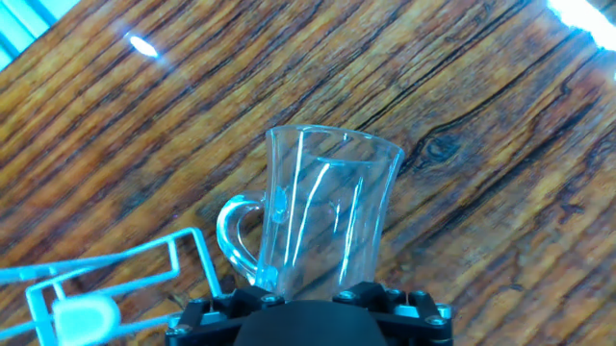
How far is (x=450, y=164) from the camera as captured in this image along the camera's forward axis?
1.076 feet

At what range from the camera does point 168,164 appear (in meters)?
0.338

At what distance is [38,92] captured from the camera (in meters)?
0.349

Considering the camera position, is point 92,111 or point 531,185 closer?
point 531,185

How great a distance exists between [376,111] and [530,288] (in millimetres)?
172

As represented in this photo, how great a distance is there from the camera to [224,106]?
13.42 inches

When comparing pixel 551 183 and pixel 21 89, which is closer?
pixel 551 183

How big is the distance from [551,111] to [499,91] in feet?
0.137

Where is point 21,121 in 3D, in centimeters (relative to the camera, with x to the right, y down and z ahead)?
(-23.1, -4.6, 34.7)

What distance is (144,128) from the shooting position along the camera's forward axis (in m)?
0.342

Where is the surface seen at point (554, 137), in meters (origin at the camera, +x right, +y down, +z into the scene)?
(0.182, -0.031, 0.326)

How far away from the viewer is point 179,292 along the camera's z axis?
1.074 ft

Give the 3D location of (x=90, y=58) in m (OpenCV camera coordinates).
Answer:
(-0.177, -0.097, 0.350)

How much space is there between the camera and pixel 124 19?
0.352 m

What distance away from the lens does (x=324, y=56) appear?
0.341m

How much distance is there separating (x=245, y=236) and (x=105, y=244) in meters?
0.108

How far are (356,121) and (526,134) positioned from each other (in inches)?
5.02

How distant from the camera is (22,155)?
34.4 cm

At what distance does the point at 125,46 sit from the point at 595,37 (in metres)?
0.367

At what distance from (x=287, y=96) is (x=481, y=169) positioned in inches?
6.21
